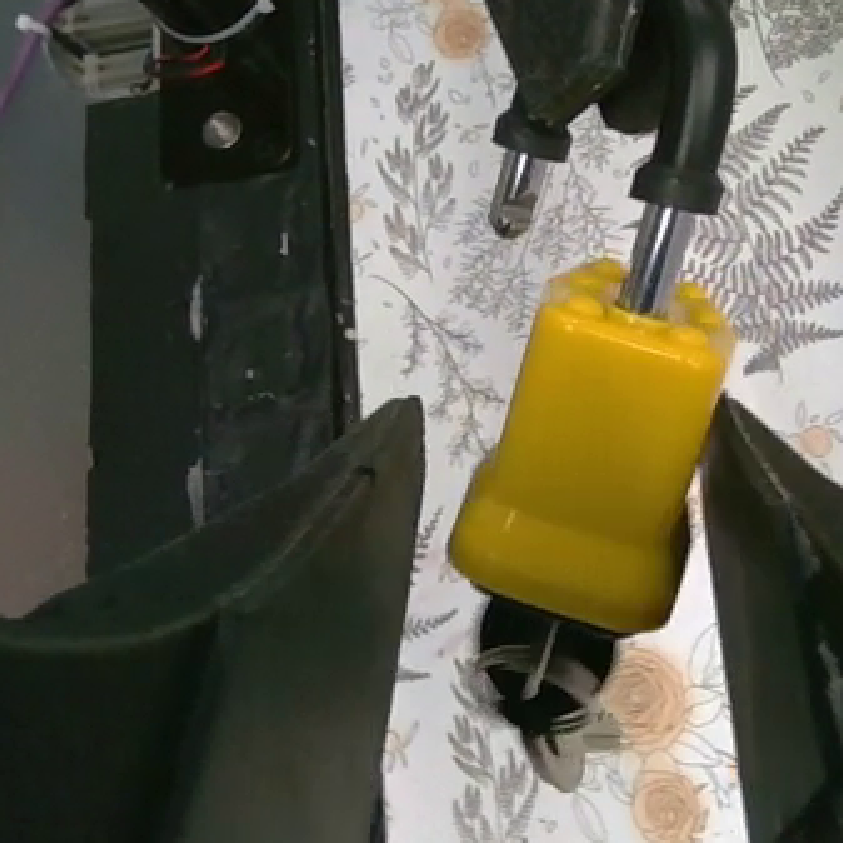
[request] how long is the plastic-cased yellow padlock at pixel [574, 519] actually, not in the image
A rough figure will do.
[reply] 4cm
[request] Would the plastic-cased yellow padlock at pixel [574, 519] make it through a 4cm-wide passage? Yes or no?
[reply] yes
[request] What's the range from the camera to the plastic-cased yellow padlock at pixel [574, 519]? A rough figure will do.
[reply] 11cm
